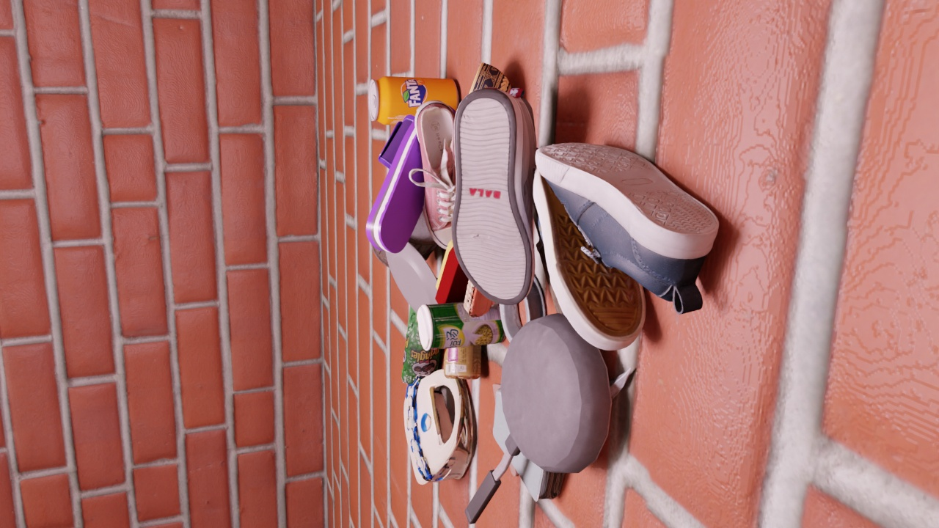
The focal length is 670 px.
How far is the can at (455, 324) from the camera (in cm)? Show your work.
Opposite edges: (417, 328), (500, 321)
Physical size across the line of sight ≈ 12.3 cm
Apparent size = sqrt((500 - 417)^2 + (328 - 321)^2) = 83 px
Depth = focal length * physical size / apparent size = 670 * 12.3 / 83 = 99.3 cm
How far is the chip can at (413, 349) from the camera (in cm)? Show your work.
Opposite edges: (414, 308), (406, 384)
Physical size across the line of sight ≈ 14.4 cm
Apparent size = sqrt((414 - 406)^2 + (384 - 308)^2) = 76 px
Depth = focal length * physical size / apparent size = 670 * 14.4 / 76 = 126.9 cm
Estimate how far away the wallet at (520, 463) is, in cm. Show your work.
Opposite edges: (492, 389), (562, 487)
Physical size across the line of sight ≈ 15.5 cm
Apparent size = sqrt((562 - 492)^2 + (487 - 389)^2) = 120 px
Depth = focal length * physical size / apparent size = 670 * 15.5 / 120 = 86.5 cm
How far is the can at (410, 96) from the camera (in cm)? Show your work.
Opposite edges: (367, 99), (460, 99)
Physical size across the line of sight ≈ 15.6 cm
Apparent size = 460 - 367 = 93 px
Depth = focal length * physical size / apparent size = 670 * 15.6 / 93 = 112.4 cm
